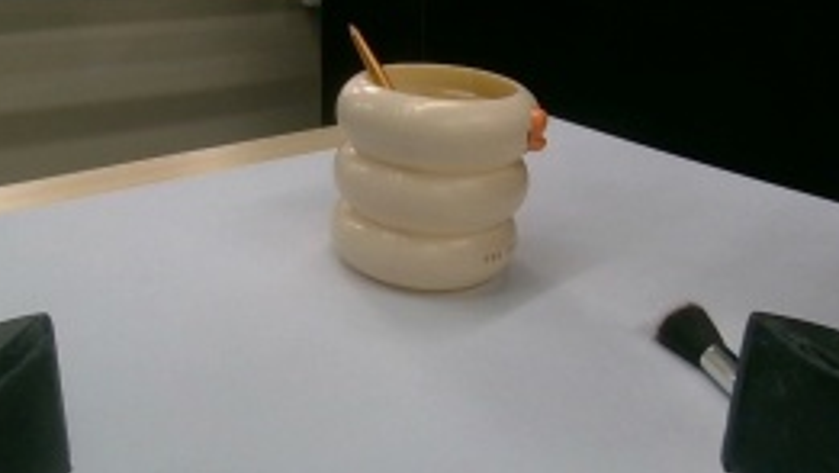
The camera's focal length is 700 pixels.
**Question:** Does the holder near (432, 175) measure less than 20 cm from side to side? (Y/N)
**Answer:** Y

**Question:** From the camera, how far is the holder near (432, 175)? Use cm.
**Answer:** 33.2 cm

